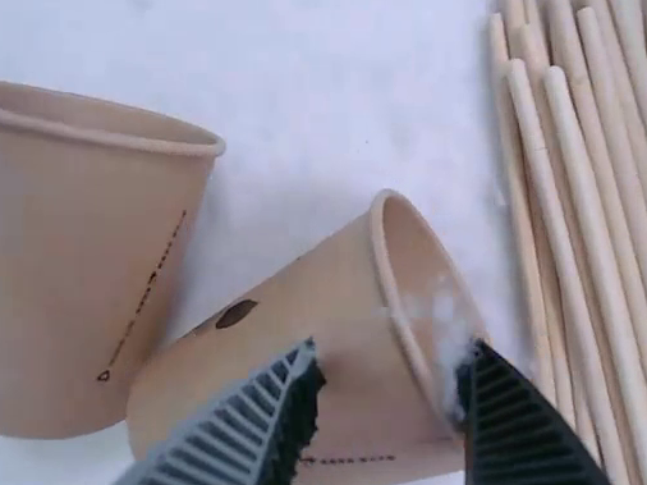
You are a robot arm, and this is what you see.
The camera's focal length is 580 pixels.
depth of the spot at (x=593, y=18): 15.9 centimeters
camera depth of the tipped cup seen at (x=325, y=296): 13.3 centimeters
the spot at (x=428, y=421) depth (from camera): 12.2 centimeters
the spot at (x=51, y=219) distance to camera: 13.1 centimeters
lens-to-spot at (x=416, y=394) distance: 12.0 centimeters
